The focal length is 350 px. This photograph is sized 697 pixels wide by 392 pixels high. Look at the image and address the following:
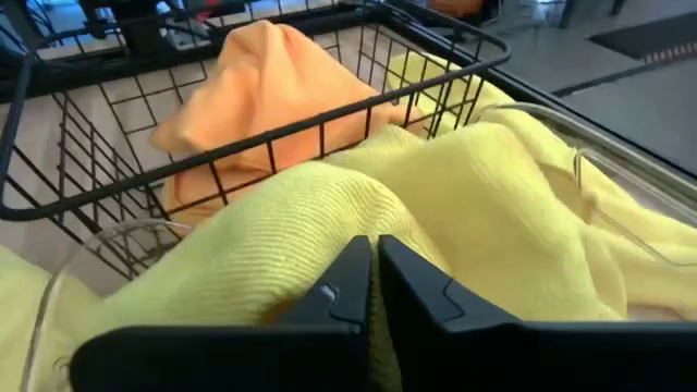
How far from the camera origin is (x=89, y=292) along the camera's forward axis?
0.227m

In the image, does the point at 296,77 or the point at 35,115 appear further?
the point at 35,115

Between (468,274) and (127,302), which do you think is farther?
(468,274)

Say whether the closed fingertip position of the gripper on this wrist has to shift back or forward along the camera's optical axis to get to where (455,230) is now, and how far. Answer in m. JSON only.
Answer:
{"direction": "forward", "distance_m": 0.027}

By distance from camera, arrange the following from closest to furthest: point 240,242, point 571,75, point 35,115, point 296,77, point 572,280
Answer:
point 240,242 → point 572,280 → point 296,77 → point 35,115 → point 571,75

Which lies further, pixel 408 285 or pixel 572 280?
pixel 572 280

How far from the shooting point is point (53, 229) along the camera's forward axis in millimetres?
297

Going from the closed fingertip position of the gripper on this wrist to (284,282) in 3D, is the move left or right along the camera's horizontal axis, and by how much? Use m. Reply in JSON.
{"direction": "left", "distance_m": 0.027}

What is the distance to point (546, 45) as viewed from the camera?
2511 millimetres

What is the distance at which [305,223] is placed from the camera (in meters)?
0.105

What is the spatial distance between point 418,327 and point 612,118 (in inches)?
88.64

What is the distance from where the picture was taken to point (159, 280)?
0.112 metres

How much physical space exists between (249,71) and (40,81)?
0.384 m

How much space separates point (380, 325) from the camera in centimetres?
9.3

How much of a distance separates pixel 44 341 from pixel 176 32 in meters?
0.457

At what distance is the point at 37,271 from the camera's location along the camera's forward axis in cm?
21.6

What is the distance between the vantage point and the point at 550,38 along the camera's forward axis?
8.485 feet

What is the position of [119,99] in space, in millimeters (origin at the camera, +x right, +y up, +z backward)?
(-298, 124, -460)

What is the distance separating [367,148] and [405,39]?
0.452 metres

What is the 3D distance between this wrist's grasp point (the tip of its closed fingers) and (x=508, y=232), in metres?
0.053

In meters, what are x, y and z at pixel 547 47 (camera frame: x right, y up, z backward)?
(1.411, 1.038, -2.480)

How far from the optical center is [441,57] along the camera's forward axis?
0.478m

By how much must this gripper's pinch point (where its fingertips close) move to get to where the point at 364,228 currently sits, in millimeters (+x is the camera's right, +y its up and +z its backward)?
(-5, 8, -3)

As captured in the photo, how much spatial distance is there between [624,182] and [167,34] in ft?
1.904

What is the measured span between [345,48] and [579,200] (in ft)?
1.403

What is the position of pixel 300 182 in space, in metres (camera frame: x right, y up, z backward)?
(-0.015, 0.004, -0.116)

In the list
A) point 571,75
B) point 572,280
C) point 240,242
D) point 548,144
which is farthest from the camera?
point 571,75
